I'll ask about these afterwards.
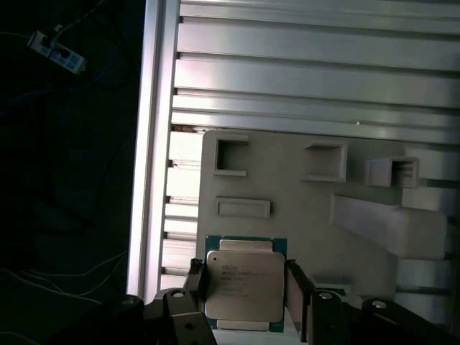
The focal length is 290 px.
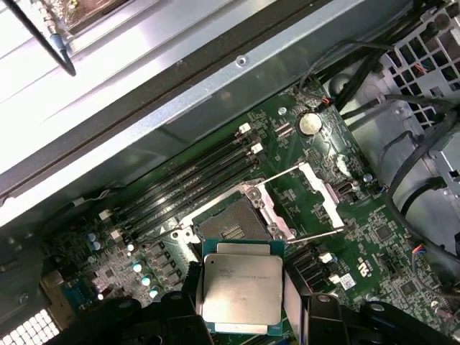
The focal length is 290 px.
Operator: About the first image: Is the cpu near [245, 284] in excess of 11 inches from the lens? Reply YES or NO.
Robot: NO.
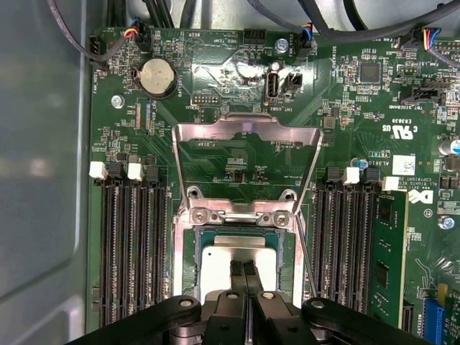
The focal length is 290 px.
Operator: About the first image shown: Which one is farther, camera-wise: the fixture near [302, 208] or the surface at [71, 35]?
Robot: The surface at [71, 35].
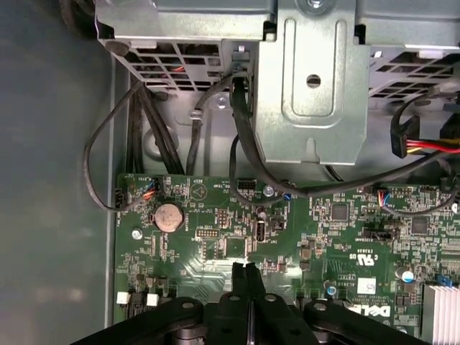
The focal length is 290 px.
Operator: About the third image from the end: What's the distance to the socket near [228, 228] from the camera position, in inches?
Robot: About 10.5 inches.
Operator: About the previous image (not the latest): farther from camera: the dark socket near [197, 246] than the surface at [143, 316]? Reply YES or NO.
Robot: YES.
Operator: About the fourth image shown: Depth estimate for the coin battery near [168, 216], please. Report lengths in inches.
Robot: About 8.0 inches.
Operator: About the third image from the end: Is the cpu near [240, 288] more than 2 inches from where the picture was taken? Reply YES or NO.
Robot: YES.
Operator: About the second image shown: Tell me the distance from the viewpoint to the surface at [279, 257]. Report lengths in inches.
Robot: About 5.9 inches.
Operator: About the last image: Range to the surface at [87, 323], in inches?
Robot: About 7.1 inches.
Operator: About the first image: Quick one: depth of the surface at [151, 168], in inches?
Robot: About 12.4 inches.
